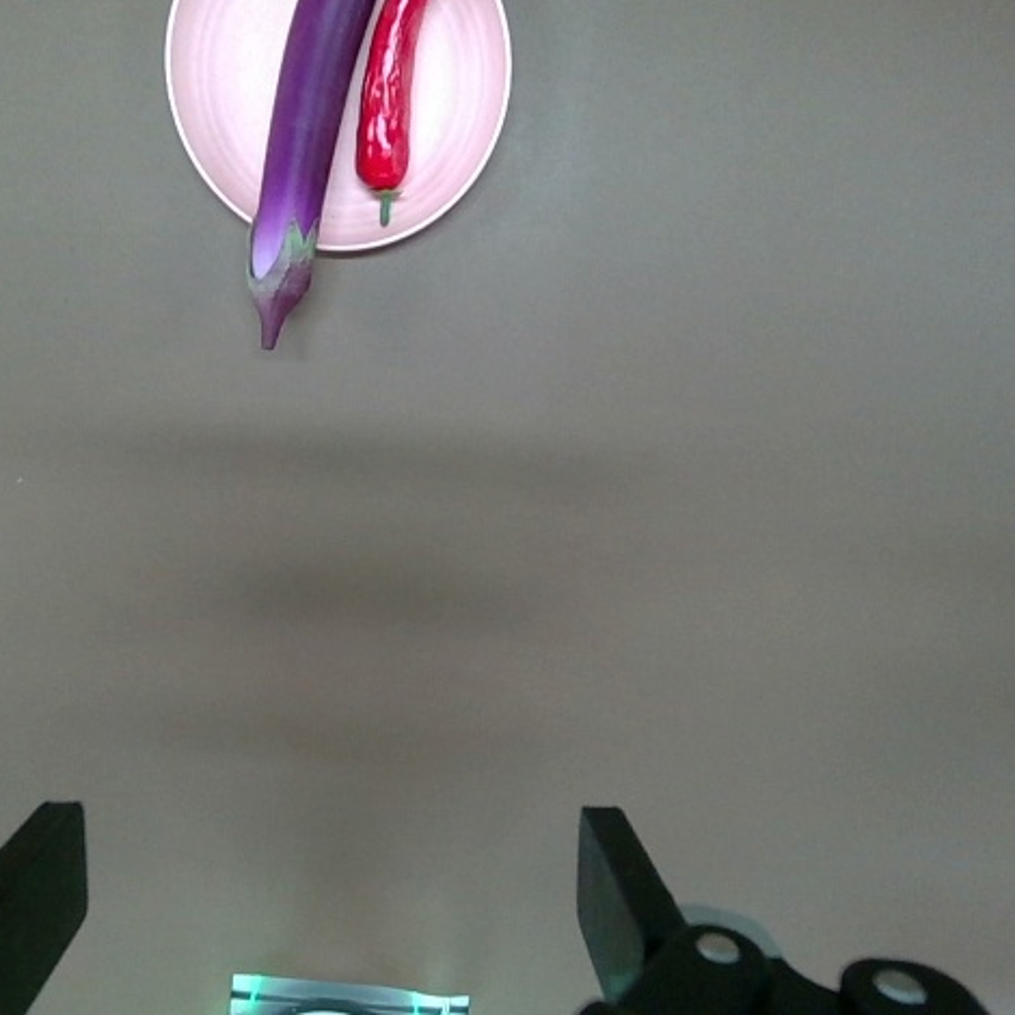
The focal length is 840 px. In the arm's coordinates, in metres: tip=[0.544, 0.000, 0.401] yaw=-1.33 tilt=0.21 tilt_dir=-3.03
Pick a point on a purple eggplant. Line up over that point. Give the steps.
Purple eggplant: pixel (331, 16)
Where the gripper would land: (388, 418)
Error right in the picture ~ -0.024 m
Error up in the picture ~ 0.229 m
Picture right, in the arm's axes = (cos(yaw), sin(yaw)) = (cos(-1.33), sin(-1.33)) = (0.238, -0.971)
Picture up, in the arm's axes = (-sin(yaw), cos(yaw)) = (0.971, 0.238)
Move = error right * picture right + error up * picture up = -0.024 * (0.238, -0.971) + 0.229 * (0.971, 0.238) = (0.217, 0.078) m
New position = tip + move = (0.544, 0.000) + (0.217, 0.078) = (0.761, 0.078) m
Length of the move = sqrt(0.217**2 + 0.078**2) = 0.231 m
Lined up already (within 0.02 m)? 0.231 >= 0.02, so no
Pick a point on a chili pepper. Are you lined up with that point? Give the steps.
Chili pepper: pixel (385, 113)
Where the gripper would land: (388, 418)
Error right in the picture ~ 0.003 m
Error up in the picture ~ 0.181 m
Picture right, in the arm's axes = (cos(yaw), sin(yaw)) = (cos(-1.33), sin(-1.33)) = (0.238, -0.971)
Picture up, in the arm's axes = (-sin(yaw), cos(yaw)) = (0.971, 0.238)
Move = error right * picture right + error up * picture up = 0.003 * (0.238, -0.971) + 0.181 * (0.971, 0.238) = (0.176, 0.040) m
New position = tip + move = (0.544, 0.000) + (0.176, 0.040) = (0.720, 0.040) m
Length of the move = sqrt(0.176**2 + 0.040**2) = 0.180 m
Lined up (within 0.02 m)? 0.180 >= 0.02, so no
